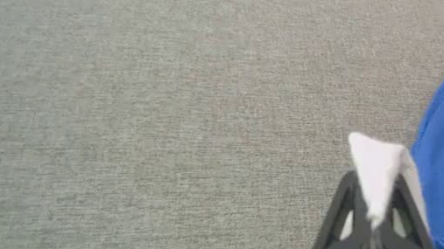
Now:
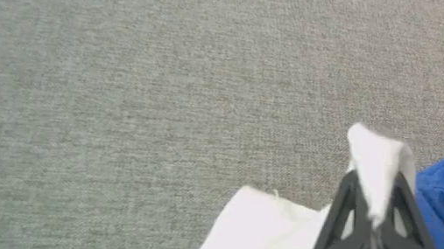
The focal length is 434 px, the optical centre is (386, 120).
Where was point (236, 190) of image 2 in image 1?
[279, 235]
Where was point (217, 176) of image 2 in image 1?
[263, 224]
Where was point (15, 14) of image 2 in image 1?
[72, 94]
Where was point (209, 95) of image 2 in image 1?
[247, 152]
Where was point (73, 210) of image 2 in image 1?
out of view
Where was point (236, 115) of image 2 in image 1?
[273, 168]
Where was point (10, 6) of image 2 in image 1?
[66, 87]
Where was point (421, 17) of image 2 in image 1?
[425, 58]
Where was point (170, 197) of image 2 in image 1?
[225, 246]
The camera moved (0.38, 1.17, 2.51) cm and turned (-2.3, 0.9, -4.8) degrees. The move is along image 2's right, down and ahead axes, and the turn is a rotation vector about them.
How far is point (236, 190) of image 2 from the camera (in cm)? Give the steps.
In image 1: (279, 235)
Lens distortion: small
With the camera's turn undone = (279, 235) rotated by (2.3, -0.9, 4.8) degrees = (264, 207)
Disparity in x = 264 - 236 = 28 px
Pixels from centre = 264 - 386 = -122 px
Depth = (focal length * move right - pixels from centre * move ahead) / disparity = (434 * 0.38 - (-122) * 2.51) / 28 = (164.92 - (-306.22)) / 28 = 471.14 / 28 = 16.8 cm
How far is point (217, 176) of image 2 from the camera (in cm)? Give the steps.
In image 1: (263, 224)
Lens distortion: small
With the camera's turn undone = (263, 224) rotated by (2.3, -0.9, 4.8) degrees = (249, 195)
Disparity in x = 249 - 217 = 32 px
Pixels from centre = 249 - 386 = -137 px
Depth = (focal length * move right - pixels from centre * move ahead) / disparity = (434 * 0.38 - (-137) * 2.51) / 32 = (164.92 - (-343.87)) / 32 = 508.79 / 32 = 15.9 cm
